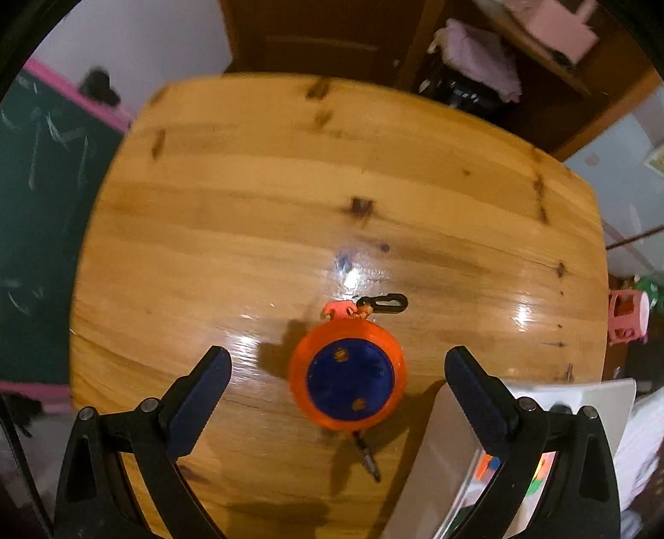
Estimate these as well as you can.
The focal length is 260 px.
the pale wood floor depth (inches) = Not in the image
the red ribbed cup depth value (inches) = Not in this picture
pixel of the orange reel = x=347, y=375
